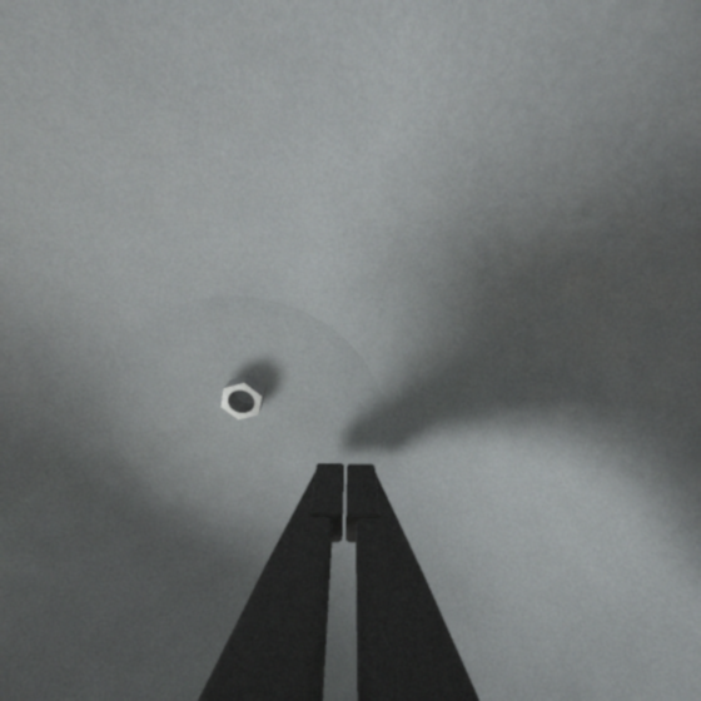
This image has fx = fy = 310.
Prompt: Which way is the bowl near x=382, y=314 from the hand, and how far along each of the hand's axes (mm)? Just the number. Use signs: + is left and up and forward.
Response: (-9, +44, +6)

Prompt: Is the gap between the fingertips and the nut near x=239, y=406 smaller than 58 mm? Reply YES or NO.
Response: YES

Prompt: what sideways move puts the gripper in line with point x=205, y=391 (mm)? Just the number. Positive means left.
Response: +38

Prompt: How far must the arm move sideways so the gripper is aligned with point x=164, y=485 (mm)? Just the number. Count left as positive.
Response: +56

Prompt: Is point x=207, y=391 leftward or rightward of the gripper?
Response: left

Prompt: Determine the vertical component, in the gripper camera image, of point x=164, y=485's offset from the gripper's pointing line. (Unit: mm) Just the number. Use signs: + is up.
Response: -9

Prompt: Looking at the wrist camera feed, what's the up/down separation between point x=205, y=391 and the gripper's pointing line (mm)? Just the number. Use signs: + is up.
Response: +23

